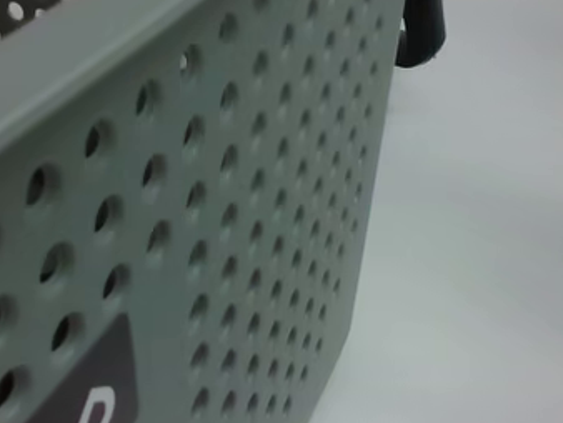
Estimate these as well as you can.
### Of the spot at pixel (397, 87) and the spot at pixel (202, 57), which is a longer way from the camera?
the spot at pixel (397, 87)

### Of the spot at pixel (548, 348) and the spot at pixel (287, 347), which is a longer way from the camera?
the spot at pixel (548, 348)

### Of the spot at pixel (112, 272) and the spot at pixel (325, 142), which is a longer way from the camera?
the spot at pixel (325, 142)

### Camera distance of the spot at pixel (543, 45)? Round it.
44 centimetres

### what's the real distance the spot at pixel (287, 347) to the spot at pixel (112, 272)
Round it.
9 centimetres

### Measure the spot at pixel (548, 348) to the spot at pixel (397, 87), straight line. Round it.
15 centimetres

